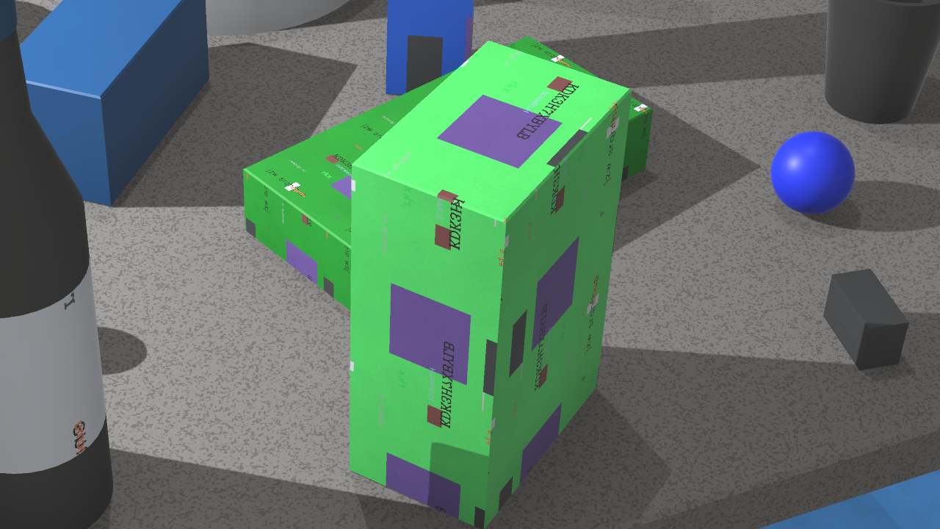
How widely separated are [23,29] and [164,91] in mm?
131

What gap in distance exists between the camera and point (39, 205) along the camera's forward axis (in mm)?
627

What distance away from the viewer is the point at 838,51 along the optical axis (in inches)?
37.32

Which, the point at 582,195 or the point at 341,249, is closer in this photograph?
the point at 582,195

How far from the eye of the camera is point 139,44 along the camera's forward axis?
0.876 metres

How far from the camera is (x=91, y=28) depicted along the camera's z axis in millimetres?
885

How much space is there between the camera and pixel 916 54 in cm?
93.3

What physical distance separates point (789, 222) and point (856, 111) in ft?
0.330

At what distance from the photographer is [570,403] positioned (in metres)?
0.770

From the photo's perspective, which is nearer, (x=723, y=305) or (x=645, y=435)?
(x=645, y=435)

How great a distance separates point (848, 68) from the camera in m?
0.948

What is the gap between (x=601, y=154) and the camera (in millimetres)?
695

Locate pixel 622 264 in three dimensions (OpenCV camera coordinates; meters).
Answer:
(0.071, 0.000, 0.863)

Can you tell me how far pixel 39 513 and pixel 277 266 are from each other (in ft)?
0.628

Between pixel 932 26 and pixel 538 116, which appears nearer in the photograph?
pixel 538 116

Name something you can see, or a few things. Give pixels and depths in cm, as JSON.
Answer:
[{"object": "box", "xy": [482, 277], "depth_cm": 65.3}, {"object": "block", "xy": [865, 319], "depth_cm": 80.3}]

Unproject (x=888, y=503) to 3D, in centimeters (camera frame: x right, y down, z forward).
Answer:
(39.0, 22.3, 173.5)

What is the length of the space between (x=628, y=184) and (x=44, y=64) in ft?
0.933
